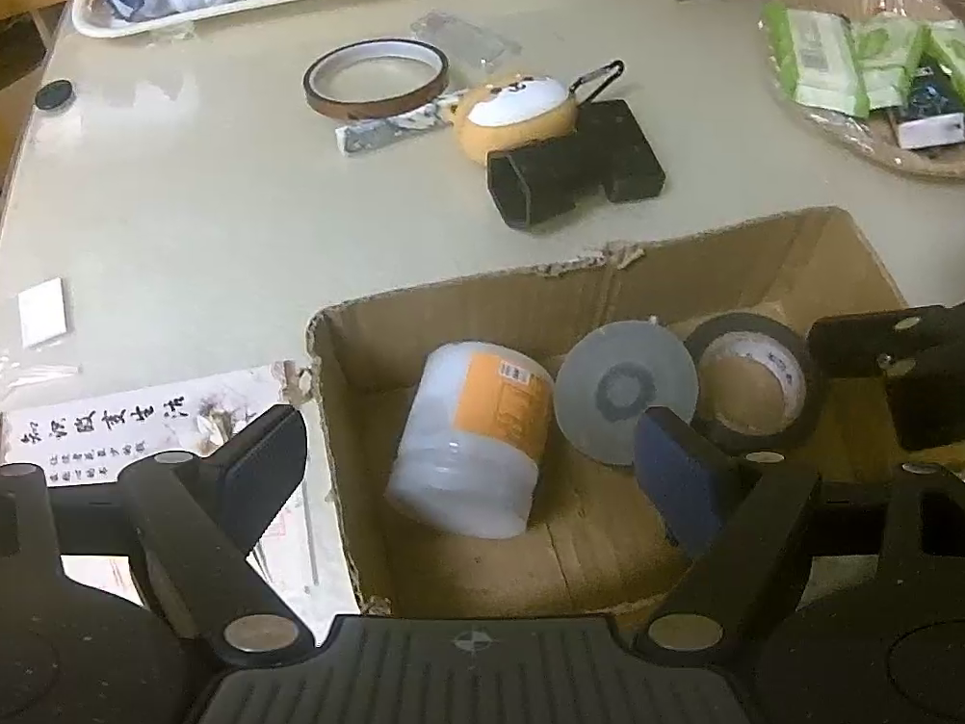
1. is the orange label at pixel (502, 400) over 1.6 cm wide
yep
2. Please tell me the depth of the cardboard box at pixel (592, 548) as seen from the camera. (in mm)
272
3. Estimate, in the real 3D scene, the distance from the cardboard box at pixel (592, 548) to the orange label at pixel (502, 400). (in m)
0.079
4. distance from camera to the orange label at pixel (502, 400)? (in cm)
25.5
